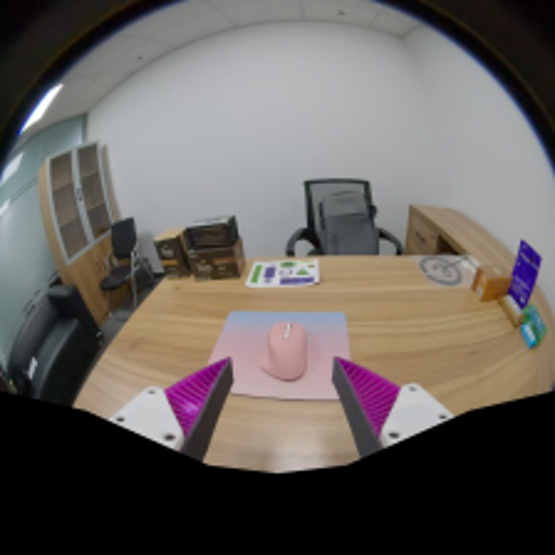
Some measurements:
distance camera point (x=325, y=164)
58.3 inches

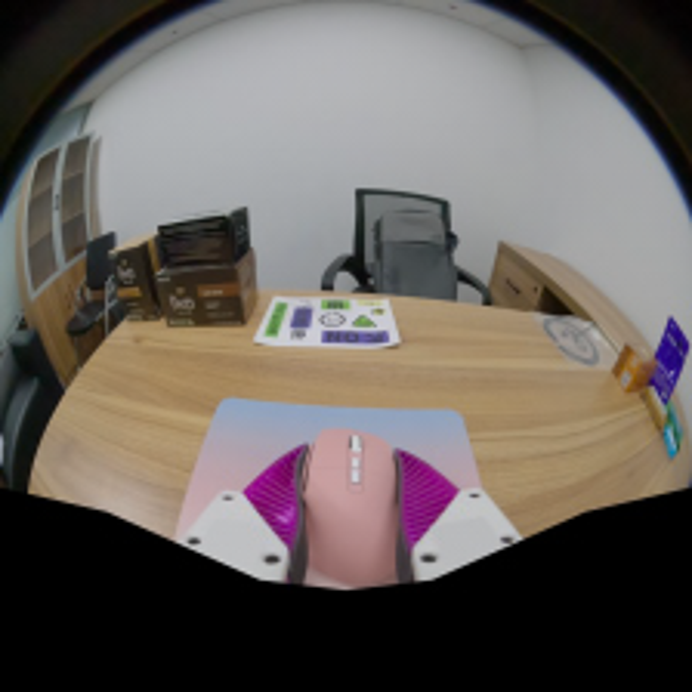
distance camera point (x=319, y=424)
10.2 inches

